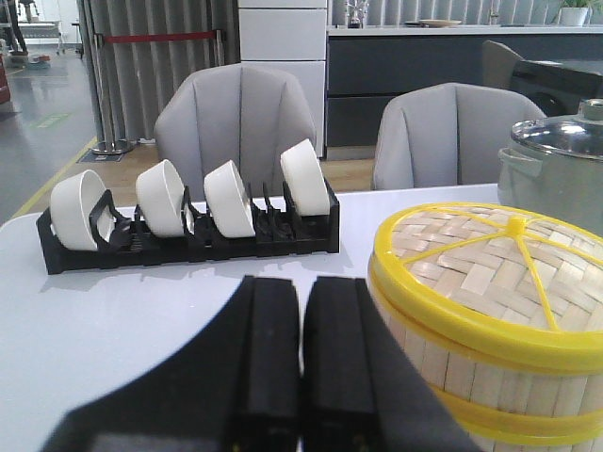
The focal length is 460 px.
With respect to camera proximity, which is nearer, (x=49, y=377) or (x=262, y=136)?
(x=49, y=377)

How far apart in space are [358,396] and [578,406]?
1.030 ft

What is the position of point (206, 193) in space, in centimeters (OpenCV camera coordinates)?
(-13.2, -1.6, 63.8)

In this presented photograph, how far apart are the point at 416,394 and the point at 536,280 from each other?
11.82 inches

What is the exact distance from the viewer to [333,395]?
0.238 feet

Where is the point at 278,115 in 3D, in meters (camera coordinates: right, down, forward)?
(-0.075, -0.282, 1.452)

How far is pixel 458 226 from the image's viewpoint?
402mm

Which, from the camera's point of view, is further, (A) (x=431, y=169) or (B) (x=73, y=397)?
(A) (x=431, y=169)

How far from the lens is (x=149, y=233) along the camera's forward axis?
2.206ft

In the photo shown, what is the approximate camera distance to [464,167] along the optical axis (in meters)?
1.109

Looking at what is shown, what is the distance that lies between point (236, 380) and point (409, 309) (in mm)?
285

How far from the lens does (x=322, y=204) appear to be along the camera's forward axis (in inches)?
26.04

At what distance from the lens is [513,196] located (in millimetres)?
747

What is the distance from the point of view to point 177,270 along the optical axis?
0.636m

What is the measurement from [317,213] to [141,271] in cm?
25.8

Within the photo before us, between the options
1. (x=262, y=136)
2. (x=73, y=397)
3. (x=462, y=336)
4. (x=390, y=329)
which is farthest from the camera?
(x=262, y=136)

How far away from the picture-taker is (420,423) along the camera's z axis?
6.6 centimetres

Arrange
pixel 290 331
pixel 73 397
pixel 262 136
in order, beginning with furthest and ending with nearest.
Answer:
pixel 262 136 → pixel 73 397 → pixel 290 331

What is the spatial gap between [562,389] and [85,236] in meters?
0.559

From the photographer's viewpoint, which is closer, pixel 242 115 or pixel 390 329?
pixel 390 329

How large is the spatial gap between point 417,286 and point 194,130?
123.1cm

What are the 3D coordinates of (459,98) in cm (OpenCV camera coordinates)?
(37.8, -25.7, 111.8)

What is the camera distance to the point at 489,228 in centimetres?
39.1
